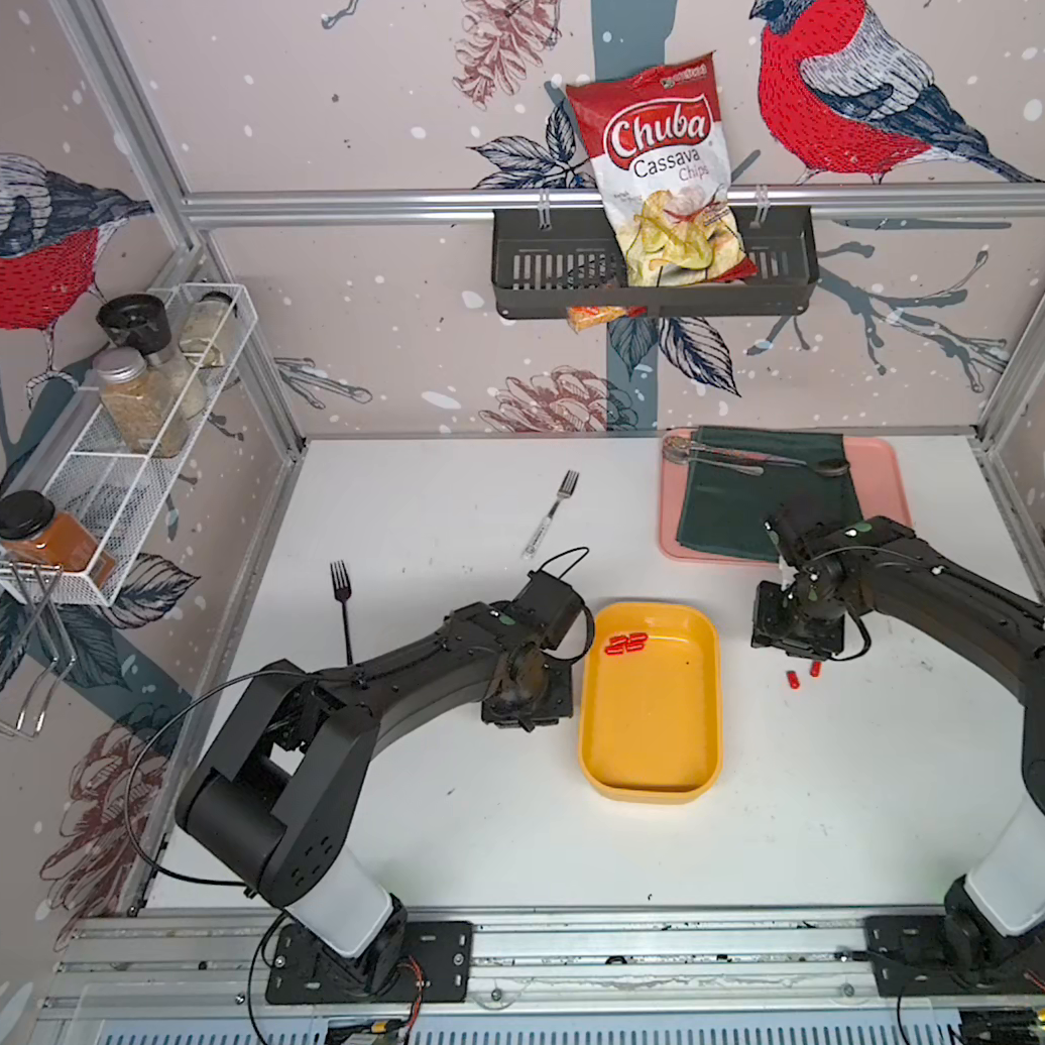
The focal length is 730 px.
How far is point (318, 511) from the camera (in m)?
1.148
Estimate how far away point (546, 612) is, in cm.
73.5
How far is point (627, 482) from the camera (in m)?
1.170
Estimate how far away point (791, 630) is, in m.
0.801
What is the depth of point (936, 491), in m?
1.149
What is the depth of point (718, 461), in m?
1.189
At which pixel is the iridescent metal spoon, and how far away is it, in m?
(683, 451), 1.205 m
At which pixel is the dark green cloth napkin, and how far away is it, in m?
(744, 515), 1.119 m
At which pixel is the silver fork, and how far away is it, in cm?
(568, 487), 115.8 cm
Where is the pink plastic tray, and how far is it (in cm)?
(878, 467), 117.9 cm
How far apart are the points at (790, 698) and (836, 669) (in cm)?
7.7
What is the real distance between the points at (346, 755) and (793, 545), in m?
0.479
